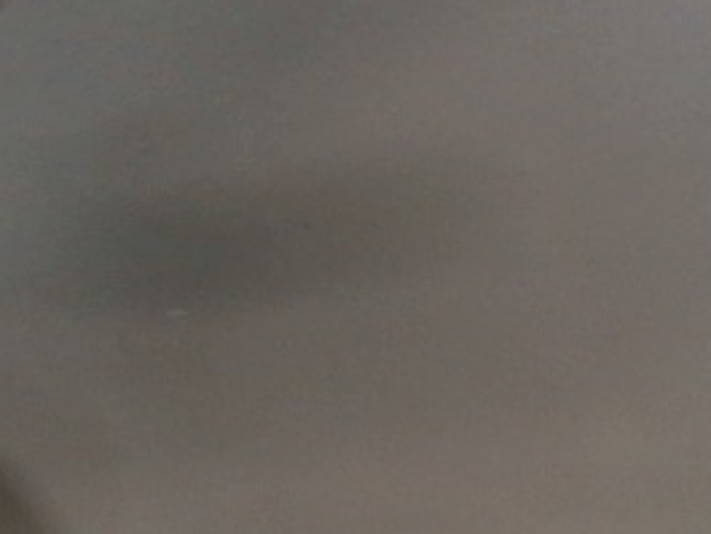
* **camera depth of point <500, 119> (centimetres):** 31.8
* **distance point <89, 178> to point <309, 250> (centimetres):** 7.7
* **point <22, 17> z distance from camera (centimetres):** 32.0
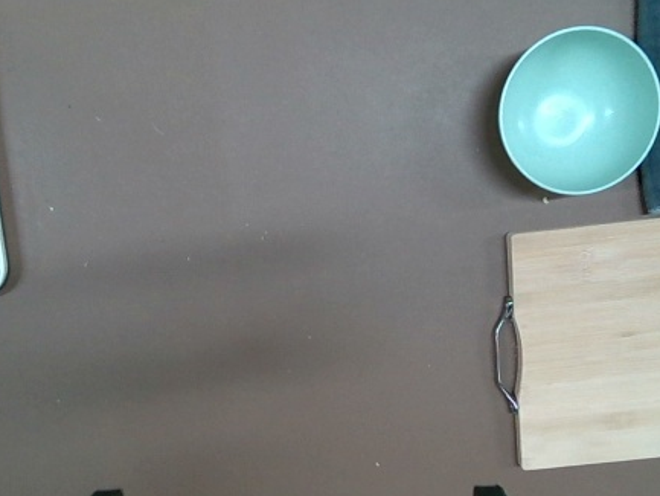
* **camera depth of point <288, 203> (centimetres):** 54.7
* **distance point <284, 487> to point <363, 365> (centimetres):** 15.2
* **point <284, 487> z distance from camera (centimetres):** 58.4
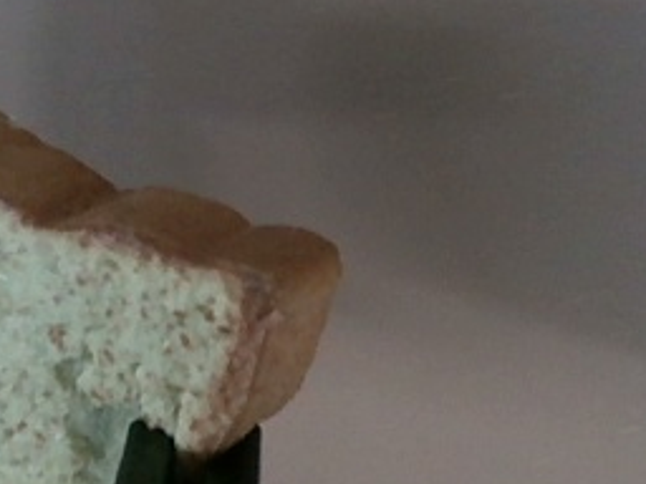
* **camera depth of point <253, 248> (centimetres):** 14.9
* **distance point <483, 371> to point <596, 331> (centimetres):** 4.3
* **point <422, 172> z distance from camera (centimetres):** 31.0
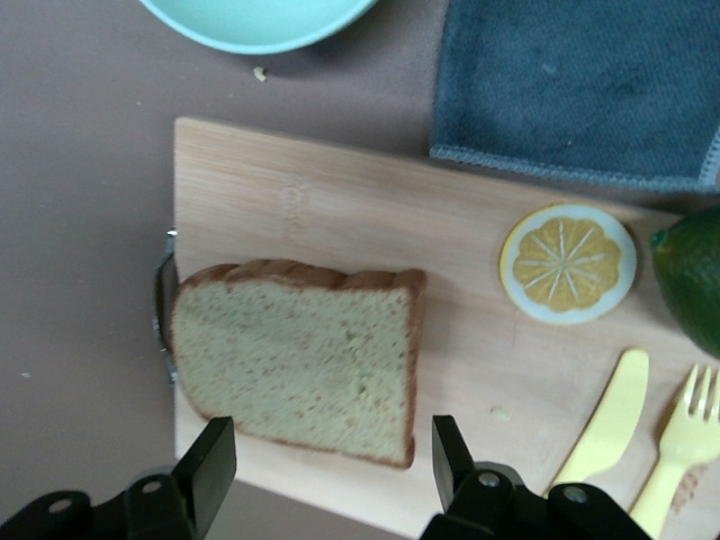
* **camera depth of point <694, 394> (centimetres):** 20.5
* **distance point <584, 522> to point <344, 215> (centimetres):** 16.2
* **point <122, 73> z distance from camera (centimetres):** 23.1
